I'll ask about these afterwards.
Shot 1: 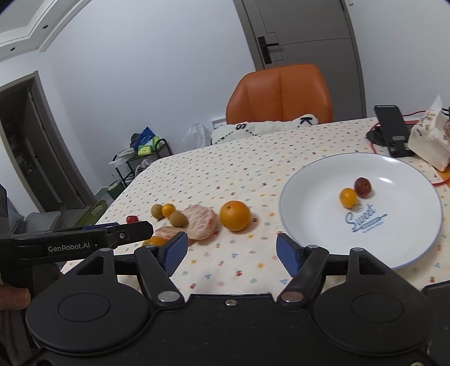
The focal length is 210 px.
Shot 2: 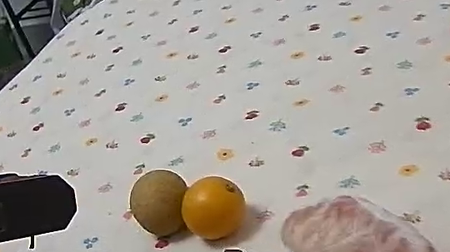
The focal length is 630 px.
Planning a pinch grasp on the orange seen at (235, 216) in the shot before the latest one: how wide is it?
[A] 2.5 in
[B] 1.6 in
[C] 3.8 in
B

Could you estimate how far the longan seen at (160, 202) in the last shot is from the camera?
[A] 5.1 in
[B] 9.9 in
B

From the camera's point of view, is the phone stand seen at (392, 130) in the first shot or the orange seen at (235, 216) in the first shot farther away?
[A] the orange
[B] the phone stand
B

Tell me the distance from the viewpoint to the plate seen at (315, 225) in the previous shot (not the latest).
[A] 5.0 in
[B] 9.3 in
B

